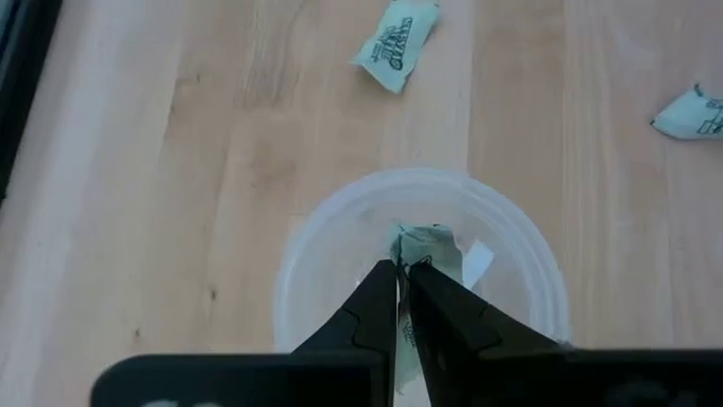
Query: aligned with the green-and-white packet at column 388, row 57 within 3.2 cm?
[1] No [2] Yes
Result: [1]
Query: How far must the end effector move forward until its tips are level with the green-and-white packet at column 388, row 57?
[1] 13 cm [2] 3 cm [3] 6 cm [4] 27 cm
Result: [1]
